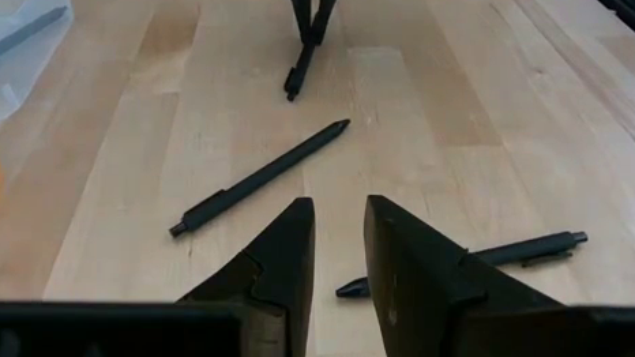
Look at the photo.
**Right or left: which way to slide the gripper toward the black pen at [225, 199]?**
Left.

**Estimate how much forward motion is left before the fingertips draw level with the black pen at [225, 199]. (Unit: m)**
0.134 m.

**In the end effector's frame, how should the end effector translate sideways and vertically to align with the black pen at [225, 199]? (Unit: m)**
Left 0.052 m, down 0.064 m.

